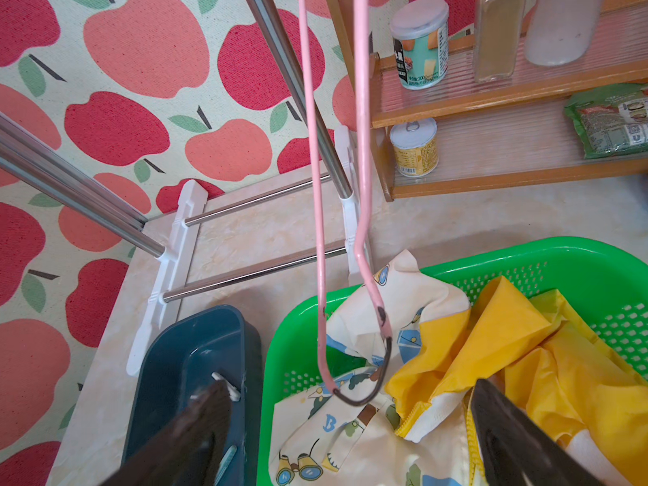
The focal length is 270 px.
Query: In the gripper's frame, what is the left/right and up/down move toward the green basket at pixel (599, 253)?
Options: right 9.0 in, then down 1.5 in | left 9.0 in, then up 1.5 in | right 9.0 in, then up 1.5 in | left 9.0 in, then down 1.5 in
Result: right 9.0 in, then down 1.5 in
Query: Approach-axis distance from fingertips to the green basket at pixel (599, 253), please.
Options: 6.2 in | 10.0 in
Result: 6.2 in
